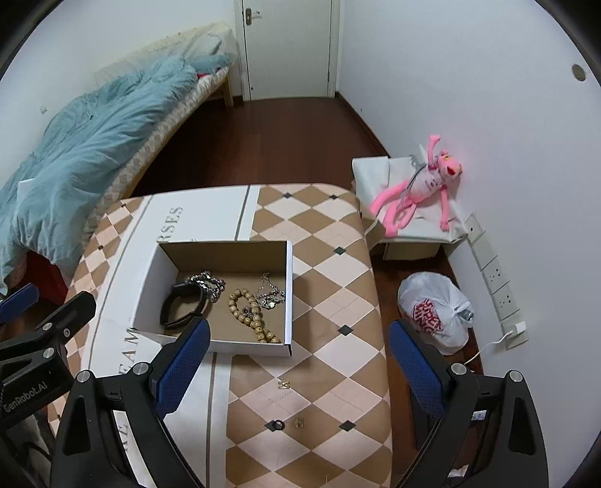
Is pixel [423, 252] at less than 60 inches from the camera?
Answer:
Yep.
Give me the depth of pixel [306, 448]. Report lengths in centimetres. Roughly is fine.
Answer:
19
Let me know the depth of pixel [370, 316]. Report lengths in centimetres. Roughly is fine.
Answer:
28
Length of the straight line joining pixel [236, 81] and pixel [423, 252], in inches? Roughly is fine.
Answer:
88
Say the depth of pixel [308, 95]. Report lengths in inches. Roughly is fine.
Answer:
78
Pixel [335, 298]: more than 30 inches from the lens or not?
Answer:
Nope.
